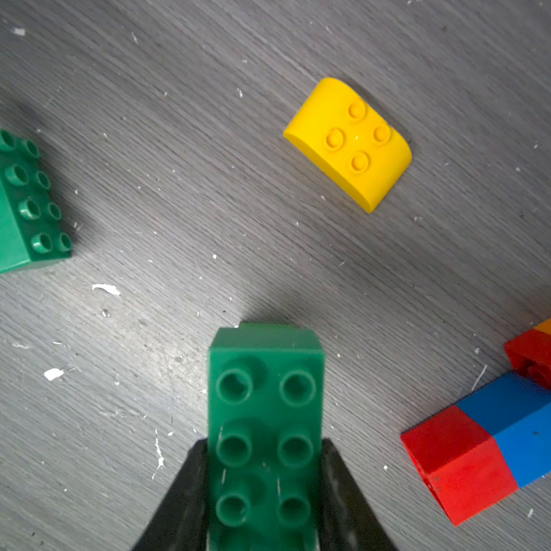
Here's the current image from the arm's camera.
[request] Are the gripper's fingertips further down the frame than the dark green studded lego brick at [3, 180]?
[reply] Yes.
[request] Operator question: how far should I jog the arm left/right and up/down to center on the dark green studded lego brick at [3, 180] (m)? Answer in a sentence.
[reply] Relative to where the gripper currently aims, the dark green studded lego brick at [3, 180] lies 0.125 metres left and 0.062 metres up.
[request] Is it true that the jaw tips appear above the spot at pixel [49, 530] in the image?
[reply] Yes.
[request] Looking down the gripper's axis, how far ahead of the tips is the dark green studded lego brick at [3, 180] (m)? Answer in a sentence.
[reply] Projected onto the approach axis, the distance from the fingertips to the dark green studded lego brick at [3, 180] comes to 0.084 metres.
